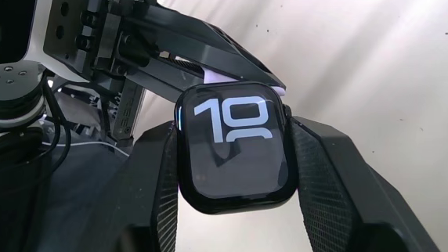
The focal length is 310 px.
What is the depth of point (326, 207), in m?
0.068
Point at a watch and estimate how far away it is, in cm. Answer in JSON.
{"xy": [235, 147], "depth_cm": 9.1}
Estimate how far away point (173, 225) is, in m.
0.078
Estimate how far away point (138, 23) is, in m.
0.129
